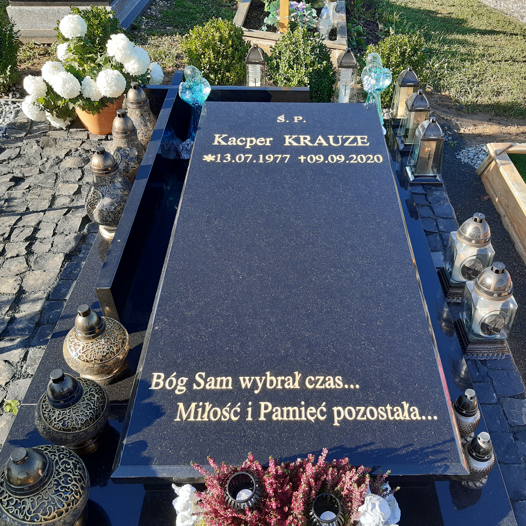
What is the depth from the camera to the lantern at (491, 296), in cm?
161.7
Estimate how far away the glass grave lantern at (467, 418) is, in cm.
147.8
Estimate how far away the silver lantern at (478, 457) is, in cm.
137.5
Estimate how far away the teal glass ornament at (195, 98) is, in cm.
278.9
